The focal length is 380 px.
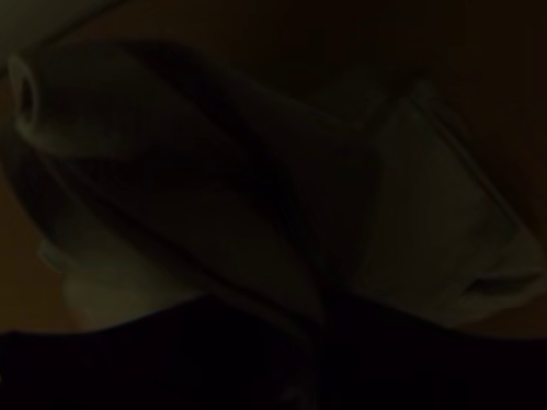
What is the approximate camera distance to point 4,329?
10.34 inches

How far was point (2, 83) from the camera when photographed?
11.67 inches

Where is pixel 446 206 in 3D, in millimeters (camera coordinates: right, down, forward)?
(115, 2, 234)

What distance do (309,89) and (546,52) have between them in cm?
28.4

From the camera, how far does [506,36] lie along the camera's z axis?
0.32 m

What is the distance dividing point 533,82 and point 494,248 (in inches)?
8.30

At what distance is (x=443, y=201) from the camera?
0.23 metres

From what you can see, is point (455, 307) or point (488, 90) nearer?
point (455, 307)

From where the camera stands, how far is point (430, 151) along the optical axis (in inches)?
10.50

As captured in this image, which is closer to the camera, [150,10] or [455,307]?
[455,307]

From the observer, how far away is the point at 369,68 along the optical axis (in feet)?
0.99

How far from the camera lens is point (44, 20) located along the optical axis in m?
0.29

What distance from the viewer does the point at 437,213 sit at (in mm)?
233

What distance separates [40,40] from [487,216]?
0.44m

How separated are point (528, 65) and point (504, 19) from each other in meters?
0.06

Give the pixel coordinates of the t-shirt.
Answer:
(439, 205)

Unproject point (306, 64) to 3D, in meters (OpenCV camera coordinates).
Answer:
(0.027, -0.118, 0.302)
